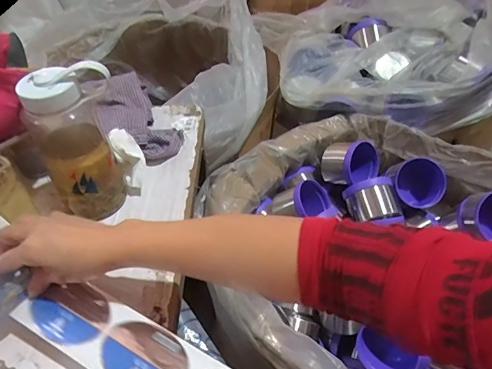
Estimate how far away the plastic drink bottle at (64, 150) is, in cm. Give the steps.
Endpoints: (60, 67), (87, 218)
Physical size ≈ 20.0 cm
Apparent size = √((87 - 60)² + (218 - 67)²) = 153 px
Focal length ≈ 410 px
Distance from the camera = focal length × physical size / apparent size = 410 × 20.0 / 153 = 53.6 cm
